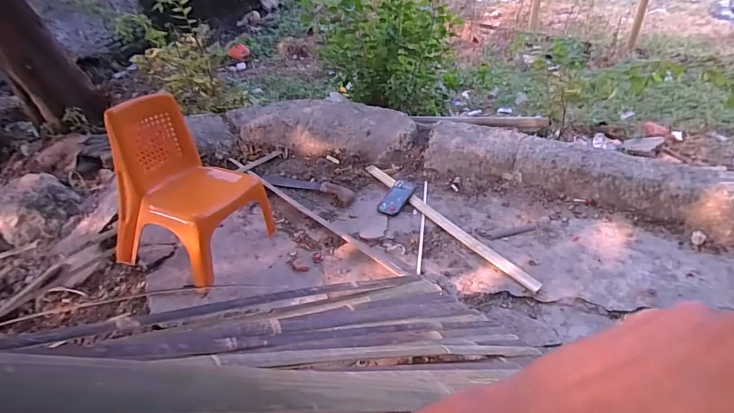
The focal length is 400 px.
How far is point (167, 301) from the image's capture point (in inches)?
41.73

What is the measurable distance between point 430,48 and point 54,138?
5.747ft

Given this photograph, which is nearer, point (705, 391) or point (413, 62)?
point (705, 391)

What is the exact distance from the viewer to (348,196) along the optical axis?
1428 millimetres

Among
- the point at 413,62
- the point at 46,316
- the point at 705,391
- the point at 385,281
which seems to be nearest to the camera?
the point at 705,391

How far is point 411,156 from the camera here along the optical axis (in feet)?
5.199

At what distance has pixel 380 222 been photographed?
1.321 m

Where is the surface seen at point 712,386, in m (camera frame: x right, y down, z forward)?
(0.106, 0.055, 0.116)

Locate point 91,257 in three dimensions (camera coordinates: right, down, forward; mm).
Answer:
(-839, 156, 1238)

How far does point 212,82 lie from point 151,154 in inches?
49.17

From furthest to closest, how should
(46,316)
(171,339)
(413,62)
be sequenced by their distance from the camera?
1. (413,62)
2. (46,316)
3. (171,339)

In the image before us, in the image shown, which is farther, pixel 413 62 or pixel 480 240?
pixel 413 62

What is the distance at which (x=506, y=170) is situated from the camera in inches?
56.13

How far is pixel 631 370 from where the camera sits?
0.448 feet

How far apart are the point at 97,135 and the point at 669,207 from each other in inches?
81.98

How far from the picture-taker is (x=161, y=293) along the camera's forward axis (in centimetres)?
107.4

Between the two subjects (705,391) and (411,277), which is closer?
(705,391)

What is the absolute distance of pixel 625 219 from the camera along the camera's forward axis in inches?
48.74

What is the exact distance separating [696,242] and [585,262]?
0.338 metres

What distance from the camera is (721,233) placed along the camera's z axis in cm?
113.2

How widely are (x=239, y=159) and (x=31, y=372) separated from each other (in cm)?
163.4

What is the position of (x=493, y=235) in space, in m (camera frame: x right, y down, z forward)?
(0.405, 0.094, 1.247)

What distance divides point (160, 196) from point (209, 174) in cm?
18.4
